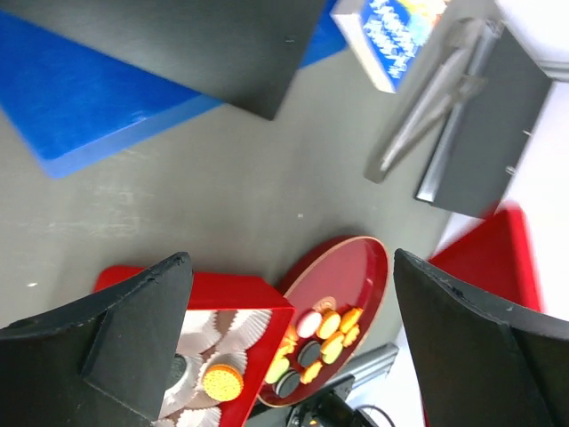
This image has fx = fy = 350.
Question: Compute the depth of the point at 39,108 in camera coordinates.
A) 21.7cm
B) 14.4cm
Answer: A) 21.7cm

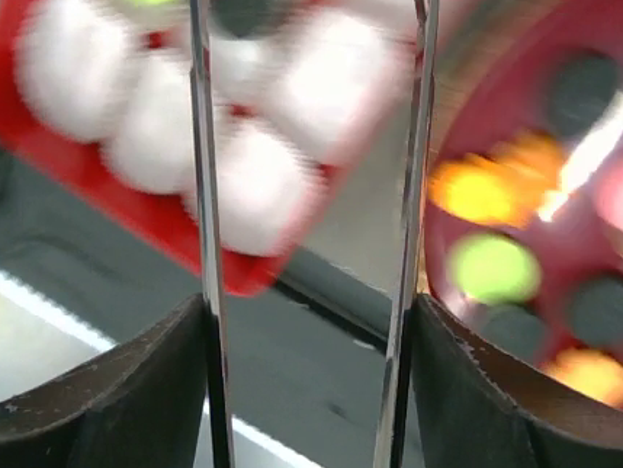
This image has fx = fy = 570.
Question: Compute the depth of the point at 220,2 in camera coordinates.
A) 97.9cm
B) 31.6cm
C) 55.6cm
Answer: B) 31.6cm

